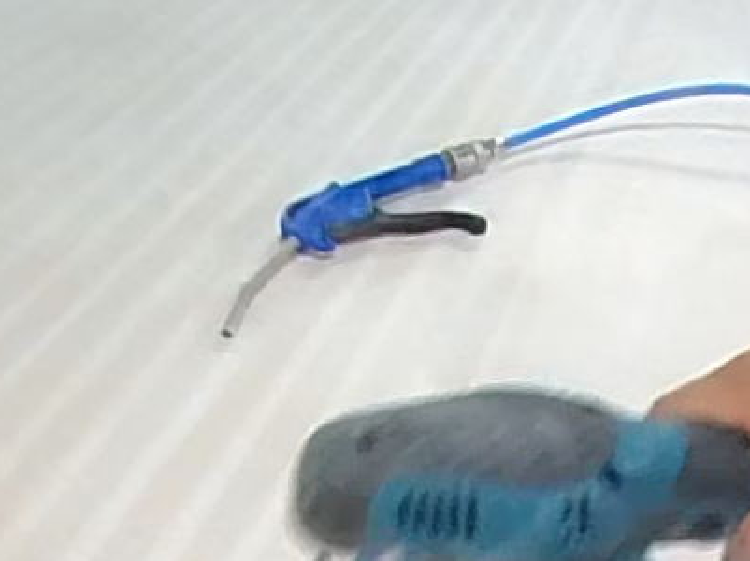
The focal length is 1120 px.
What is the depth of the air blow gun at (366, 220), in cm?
75.5
